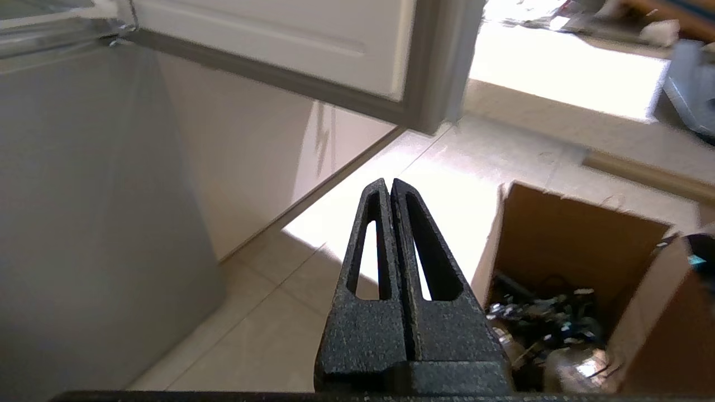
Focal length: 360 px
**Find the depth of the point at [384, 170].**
155.1 centimeters

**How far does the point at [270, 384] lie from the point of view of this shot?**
89.4 centimeters

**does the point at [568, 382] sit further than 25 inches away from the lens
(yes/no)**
Yes

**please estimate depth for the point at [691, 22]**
47.3 centimeters

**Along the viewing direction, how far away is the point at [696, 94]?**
31.8 centimeters

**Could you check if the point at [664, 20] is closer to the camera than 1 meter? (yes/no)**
Yes

